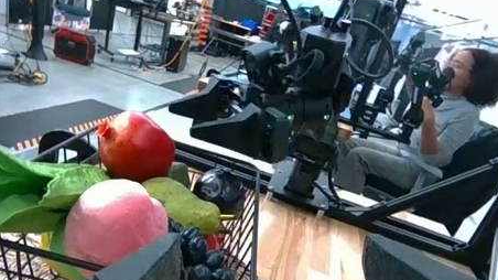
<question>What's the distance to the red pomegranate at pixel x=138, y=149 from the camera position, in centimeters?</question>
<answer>37.8 centimeters</answer>
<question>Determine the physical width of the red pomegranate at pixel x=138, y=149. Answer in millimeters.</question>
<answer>75 millimeters</answer>
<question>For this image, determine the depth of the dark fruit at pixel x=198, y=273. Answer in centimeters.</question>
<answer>26.9 centimeters</answer>
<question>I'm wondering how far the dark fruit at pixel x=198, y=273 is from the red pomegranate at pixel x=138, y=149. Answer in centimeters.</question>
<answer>17.2 centimeters</answer>
